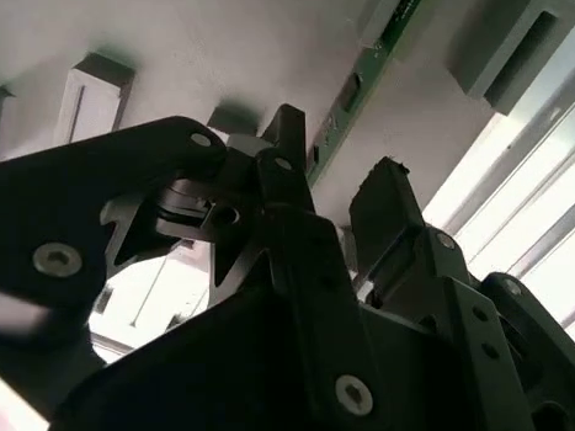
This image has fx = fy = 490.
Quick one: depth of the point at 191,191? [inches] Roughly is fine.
4 in.

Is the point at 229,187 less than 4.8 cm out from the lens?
No.

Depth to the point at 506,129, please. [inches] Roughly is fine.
7 in.

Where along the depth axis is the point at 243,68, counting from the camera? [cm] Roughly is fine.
16 cm.

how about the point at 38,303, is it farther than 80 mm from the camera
No.

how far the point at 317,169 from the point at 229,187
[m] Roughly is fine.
0.06 m.

